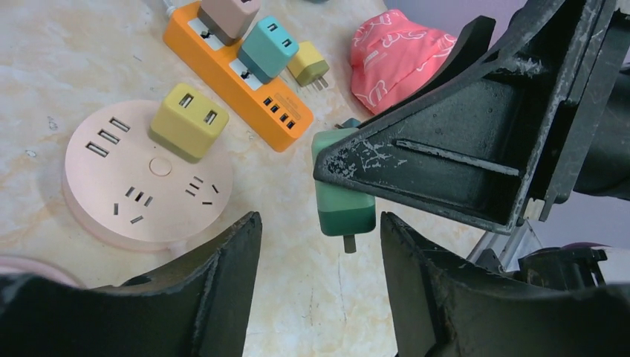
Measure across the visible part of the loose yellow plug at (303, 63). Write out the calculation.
True size ≈ 4.3 cm
Edge pixels: (291, 73), (319, 53)
Apparent size = √((319 - 291)² + (73 - 53)²) = 34 px
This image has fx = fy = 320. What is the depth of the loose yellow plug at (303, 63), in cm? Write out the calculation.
Distance = focal length · true size / apparent size = 320 · 4.3 / 34 = 40.5 cm
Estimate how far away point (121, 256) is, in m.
0.216
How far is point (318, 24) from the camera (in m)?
0.469
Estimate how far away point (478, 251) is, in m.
0.506
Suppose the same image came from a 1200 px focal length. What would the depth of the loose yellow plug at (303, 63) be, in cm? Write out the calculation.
Distance = focal length · true size / apparent size = 1200 · 4.3 / 34 = 151.8 cm
